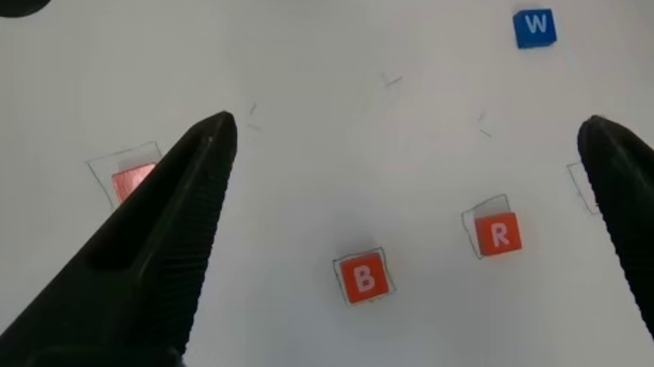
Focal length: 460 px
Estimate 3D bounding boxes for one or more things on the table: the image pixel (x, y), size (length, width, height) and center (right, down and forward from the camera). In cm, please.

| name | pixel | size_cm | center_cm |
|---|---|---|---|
| red letter block | [497, 235] | [3.2, 3.0, 1.6] | [13.4, 4.0, 35.6] |
| blue letter block | [534, 28] | [3.3, 3.0, 1.7] | [17.6, -13.0, 36.7] |

